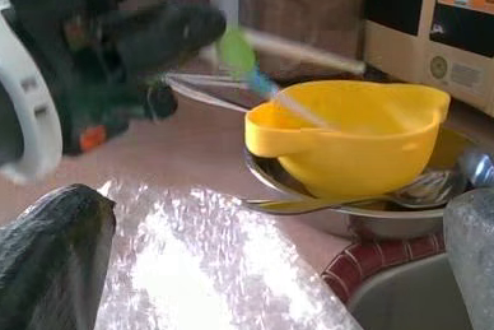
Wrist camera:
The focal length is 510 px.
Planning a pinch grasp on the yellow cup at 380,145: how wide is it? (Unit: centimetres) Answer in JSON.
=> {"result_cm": 10.8}
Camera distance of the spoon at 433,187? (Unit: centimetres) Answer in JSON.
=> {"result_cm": 30.0}
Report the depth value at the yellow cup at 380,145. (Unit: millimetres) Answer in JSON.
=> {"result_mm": 275}
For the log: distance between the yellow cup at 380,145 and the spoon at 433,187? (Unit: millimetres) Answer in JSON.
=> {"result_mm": 51}
